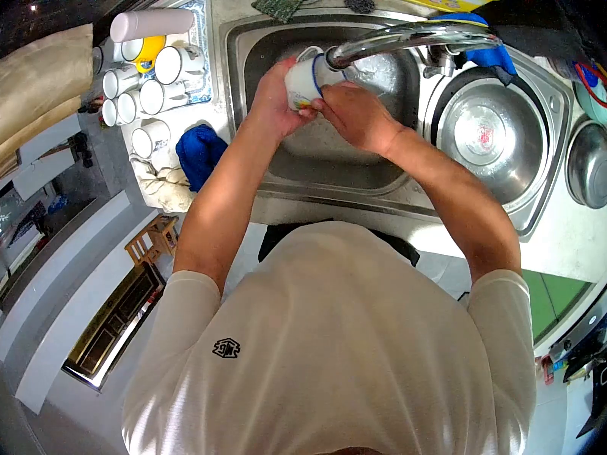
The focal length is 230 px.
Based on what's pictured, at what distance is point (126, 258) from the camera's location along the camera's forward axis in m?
1.558

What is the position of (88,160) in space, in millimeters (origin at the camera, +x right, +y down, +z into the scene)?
(-2392, -790, 1688)

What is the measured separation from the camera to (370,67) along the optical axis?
441 millimetres

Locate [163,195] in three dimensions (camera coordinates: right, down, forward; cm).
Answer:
(-38.0, -9.2, 55.0)

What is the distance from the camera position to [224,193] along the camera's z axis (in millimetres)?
291

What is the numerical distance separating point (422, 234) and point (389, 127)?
0.961 ft

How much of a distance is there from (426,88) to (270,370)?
47.0 centimetres

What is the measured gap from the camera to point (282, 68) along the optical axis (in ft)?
0.930

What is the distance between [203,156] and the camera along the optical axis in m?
0.457

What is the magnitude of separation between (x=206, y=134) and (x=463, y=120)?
0.569 metres

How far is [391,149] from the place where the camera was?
29.4 centimetres

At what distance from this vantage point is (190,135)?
443mm

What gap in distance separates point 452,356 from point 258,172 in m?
0.324

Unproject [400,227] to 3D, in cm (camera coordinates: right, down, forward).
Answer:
(21.5, -0.1, 48.6)

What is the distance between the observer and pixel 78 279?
4.709 feet

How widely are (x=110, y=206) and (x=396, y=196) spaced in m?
2.484

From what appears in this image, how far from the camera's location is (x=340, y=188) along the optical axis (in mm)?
498
